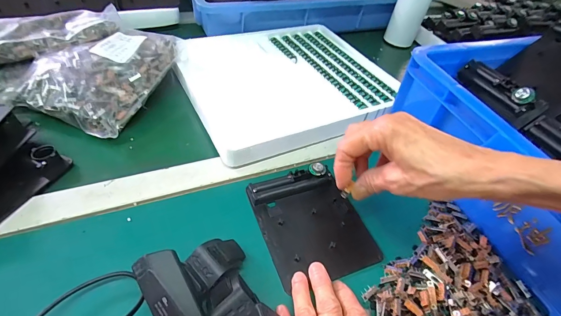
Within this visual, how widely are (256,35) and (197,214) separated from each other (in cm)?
39.2

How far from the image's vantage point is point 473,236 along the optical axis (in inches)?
13.32

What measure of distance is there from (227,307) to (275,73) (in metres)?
0.373

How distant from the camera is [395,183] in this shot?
9.40 inches

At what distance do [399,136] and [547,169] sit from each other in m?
0.091

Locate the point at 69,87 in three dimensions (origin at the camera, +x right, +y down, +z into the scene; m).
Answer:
(-0.269, -0.090, 0.385)

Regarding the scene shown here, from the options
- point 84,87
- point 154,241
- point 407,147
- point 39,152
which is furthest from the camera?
point 84,87

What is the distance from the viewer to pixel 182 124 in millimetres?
422

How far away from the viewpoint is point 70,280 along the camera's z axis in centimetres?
26.9

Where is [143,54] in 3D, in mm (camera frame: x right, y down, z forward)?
(-197, -149, 437)

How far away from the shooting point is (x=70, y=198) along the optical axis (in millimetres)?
322

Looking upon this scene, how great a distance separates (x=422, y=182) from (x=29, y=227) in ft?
1.186

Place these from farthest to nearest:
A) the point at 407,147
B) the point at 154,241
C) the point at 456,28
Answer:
1. the point at 456,28
2. the point at 154,241
3. the point at 407,147

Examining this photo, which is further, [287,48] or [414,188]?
[287,48]

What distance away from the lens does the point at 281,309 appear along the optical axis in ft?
0.858

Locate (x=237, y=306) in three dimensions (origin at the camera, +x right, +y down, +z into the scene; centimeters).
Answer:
(-3.4, 11.7, 24.0)

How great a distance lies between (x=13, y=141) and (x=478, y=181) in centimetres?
44.6

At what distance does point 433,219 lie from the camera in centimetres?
35.1

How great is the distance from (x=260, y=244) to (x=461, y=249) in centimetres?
20.7

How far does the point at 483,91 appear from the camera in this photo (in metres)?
0.386

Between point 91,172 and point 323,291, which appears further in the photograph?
point 91,172

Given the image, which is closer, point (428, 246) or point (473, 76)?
point (428, 246)

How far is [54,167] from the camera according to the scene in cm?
34.6
